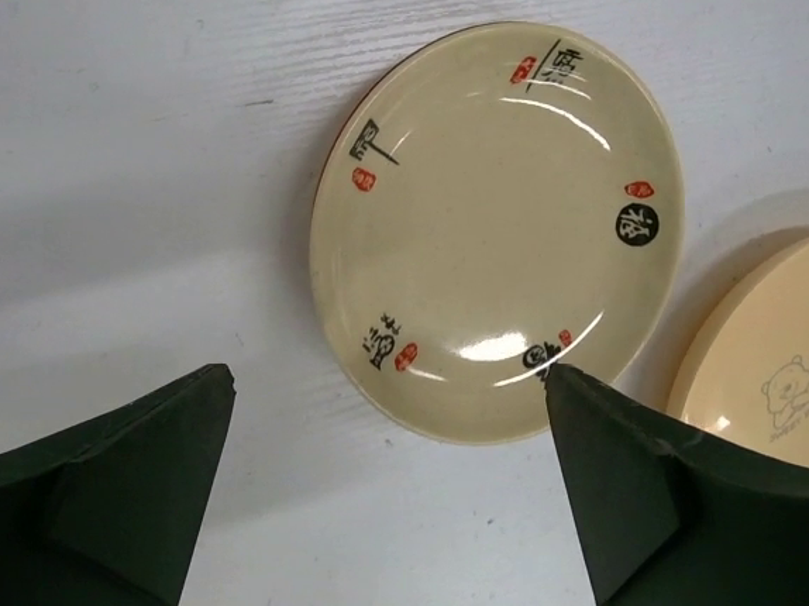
tcp to the tan plate near (498,214) along the approach axis, how far
3.2 inches.
How much do the fingers need to go left or right to get in line with the tan plate near (498,214)?
Right by 1.6 inches.
